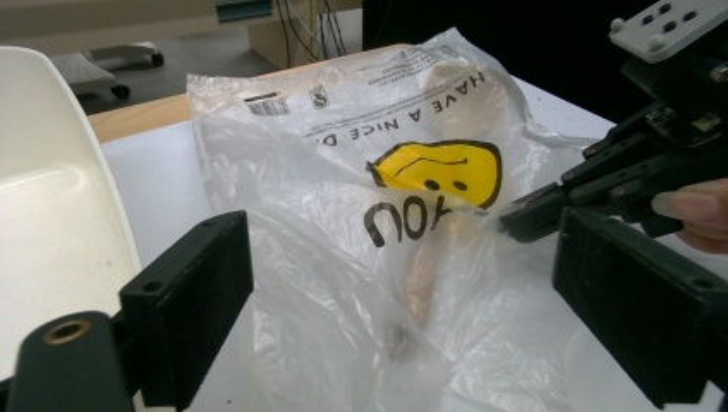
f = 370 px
**Depth estimate for pixel (335, 349), please.
a: 20.8 cm b: 10.7 cm c: 40.3 cm**
a: 20.8 cm

**From the camera's viewpoint, is pixel (182, 311) closer in than pixel (685, 167)?
a: No b: Yes**
b: Yes

**Pixel (658, 84) is how far from pixel (708, 33)?
a: 2.4 cm b: 9.0 cm c: 1.3 cm d: 4.7 cm**
a: 2.4 cm

